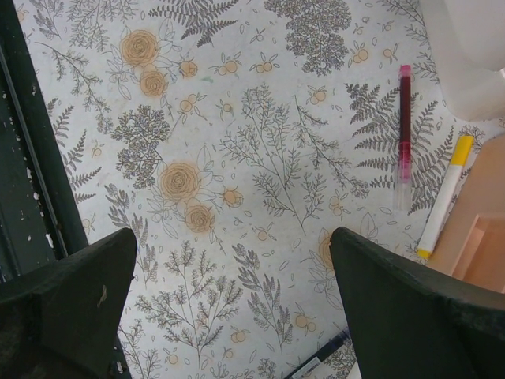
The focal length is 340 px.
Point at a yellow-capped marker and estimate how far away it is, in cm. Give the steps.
Position in the image: (464, 144)
Edge pixels: (422, 256), (467, 136)
Size in pixels = sqrt((467 - 422)**2 + (256 - 136)**2) = 128 px
Physical size ~ 12.2 cm
Depth = focal length * physical size / size in pixels = 340 * 12.2 / 128 = 32.4 cm
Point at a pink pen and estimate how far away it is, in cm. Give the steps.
Position in the image: (404, 183)
Edge pixels: (403, 65), (403, 209)
Size in pixels = 209 - 65 = 144 px
Physical size ~ 14.0 cm
Depth = focal length * physical size / size in pixels = 340 * 14.0 / 144 = 33.1 cm
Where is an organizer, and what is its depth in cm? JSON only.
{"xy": [499, 250], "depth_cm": 27.5}
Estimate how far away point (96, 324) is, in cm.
10.8
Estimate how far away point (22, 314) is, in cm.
7.1
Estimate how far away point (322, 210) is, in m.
0.332
